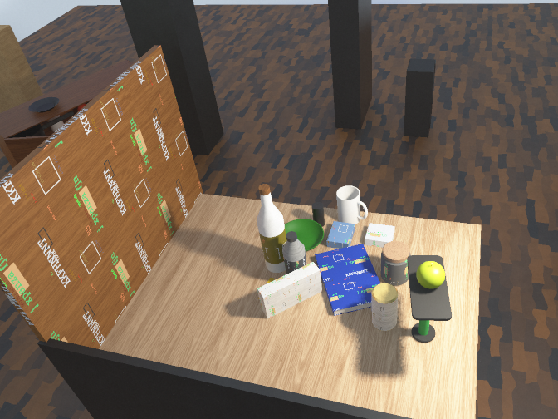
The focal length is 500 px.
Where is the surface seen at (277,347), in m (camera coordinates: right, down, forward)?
(-0.003, 0.362, 1.322)

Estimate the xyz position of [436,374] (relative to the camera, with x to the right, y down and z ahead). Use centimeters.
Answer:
(38.1, 40.0, 120.3)

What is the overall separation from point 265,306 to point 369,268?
33.1 centimetres

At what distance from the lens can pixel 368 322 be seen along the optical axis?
1.341 metres

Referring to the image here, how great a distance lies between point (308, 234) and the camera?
5.335ft

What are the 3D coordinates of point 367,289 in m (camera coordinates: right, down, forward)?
(0.248, 0.225, 1.400)

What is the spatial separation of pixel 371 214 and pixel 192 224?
0.614 metres

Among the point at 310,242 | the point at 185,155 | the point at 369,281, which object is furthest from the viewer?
the point at 185,155

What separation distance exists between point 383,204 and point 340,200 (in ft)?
4.532

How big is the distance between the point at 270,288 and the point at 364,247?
1.131ft

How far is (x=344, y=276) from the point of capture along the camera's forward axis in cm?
144.8

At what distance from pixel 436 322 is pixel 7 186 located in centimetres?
106.6

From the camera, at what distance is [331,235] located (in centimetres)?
157.2

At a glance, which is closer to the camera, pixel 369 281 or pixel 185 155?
pixel 369 281

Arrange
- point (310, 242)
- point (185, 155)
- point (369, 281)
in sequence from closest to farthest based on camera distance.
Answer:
point (369, 281), point (310, 242), point (185, 155)

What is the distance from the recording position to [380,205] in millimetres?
2900

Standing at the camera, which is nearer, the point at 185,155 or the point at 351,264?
the point at 351,264

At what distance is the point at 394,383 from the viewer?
1200mm

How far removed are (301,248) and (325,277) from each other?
5.03 inches

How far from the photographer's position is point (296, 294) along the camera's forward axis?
1.395m

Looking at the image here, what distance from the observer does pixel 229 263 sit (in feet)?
5.176

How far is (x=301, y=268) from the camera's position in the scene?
1.396 m
